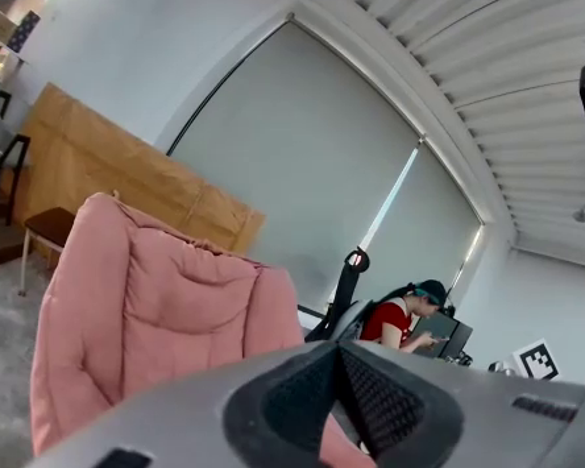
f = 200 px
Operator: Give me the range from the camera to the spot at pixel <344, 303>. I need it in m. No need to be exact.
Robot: Roughly 1.2 meters.
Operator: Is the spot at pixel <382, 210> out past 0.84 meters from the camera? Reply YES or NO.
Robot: YES
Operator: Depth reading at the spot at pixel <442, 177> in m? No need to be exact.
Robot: Roughly 1.8 meters.
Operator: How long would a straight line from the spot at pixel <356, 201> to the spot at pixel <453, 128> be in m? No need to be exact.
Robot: ~1.3 meters
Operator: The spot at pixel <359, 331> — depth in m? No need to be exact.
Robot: That's 1.1 meters.
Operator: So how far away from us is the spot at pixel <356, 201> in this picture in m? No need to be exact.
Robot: 1.6 meters, roughly.
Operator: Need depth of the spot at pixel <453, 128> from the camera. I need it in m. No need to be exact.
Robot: Maybe 1.5 meters.
